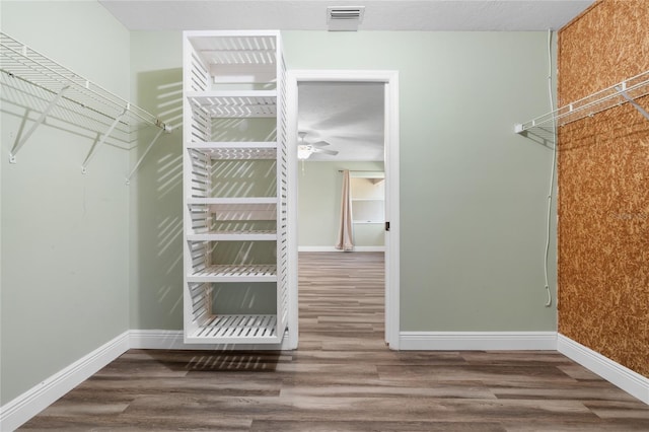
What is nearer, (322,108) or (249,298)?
(249,298)

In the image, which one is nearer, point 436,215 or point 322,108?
point 436,215

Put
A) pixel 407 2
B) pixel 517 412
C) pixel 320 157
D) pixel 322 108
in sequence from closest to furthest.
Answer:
pixel 517 412, pixel 407 2, pixel 322 108, pixel 320 157

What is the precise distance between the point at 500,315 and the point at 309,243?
5843 millimetres

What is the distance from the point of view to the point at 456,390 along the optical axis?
1647mm

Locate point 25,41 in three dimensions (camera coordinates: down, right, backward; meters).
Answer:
(-0.78, -1.33, -1.39)

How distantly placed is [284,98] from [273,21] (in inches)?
19.4

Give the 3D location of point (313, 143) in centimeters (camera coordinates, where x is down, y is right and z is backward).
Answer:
(-123, -18, -533)

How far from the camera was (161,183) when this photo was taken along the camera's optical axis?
2111 millimetres

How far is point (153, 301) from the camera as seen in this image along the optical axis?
213 centimetres

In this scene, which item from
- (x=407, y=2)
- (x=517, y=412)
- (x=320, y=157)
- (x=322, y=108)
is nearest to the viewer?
(x=517, y=412)

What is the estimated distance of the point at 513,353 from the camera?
2.07 meters

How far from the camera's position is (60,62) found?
1.58 m

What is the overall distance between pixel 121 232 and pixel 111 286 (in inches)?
13.4

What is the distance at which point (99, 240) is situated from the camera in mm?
1844

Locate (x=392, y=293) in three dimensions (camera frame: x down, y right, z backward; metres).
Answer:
(0.53, 0.47, -2.14)

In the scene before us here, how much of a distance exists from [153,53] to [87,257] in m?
1.38

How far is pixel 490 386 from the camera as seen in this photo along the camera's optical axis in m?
1.68

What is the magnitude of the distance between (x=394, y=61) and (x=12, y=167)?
2.14m

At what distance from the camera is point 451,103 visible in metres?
2.12

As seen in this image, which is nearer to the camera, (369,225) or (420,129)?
(420,129)

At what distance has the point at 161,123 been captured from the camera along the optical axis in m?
2.01

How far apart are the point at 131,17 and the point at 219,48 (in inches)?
24.7
